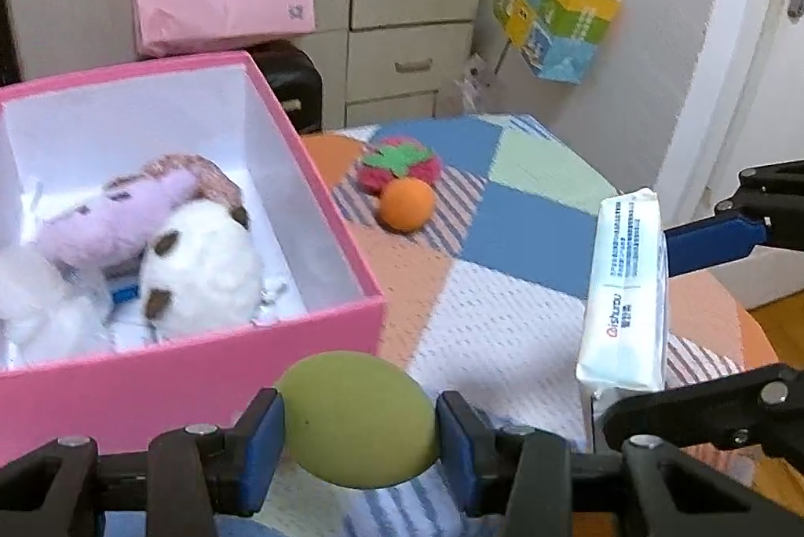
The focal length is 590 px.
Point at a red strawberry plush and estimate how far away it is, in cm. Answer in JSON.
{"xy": [396, 156], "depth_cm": 47.3}
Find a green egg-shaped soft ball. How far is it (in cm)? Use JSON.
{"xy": [357, 418], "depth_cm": 15.7}
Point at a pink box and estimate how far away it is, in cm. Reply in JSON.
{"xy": [52, 137], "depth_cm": 41.6}
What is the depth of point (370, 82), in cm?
134.5
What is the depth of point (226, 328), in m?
0.325
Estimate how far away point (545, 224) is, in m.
0.476
